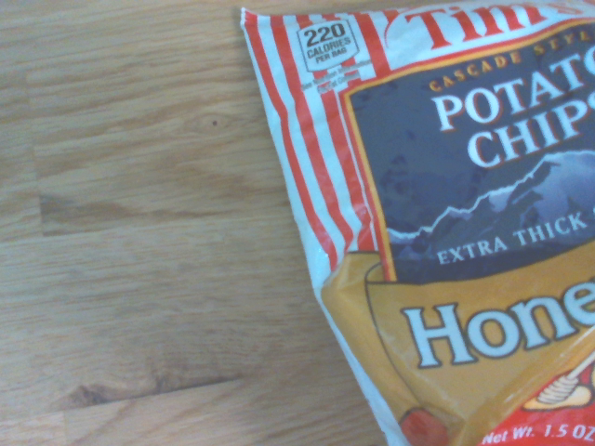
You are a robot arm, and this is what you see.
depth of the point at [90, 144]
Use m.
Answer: approx. 0.179 m
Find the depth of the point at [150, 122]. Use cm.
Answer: approx. 18.3 cm
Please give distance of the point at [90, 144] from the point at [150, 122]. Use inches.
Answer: approx. 0.8 in
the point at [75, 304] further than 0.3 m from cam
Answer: no
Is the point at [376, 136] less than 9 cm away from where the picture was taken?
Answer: no
